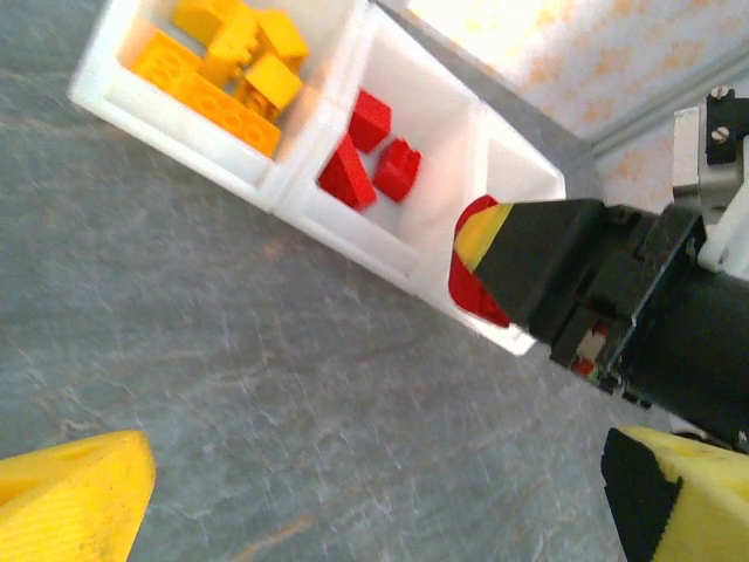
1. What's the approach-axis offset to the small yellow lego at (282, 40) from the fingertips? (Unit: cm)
About 31.0 centimeters.
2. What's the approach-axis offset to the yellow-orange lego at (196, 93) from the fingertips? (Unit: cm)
About 24.0 centimeters.
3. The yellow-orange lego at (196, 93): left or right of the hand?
The yellow-orange lego at (196, 93)? left.
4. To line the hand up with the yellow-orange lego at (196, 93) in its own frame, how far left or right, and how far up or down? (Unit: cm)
It's 11.3 centimeters left and 5.4 centimeters up in the gripper's frame.
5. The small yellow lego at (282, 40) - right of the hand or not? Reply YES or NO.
NO.
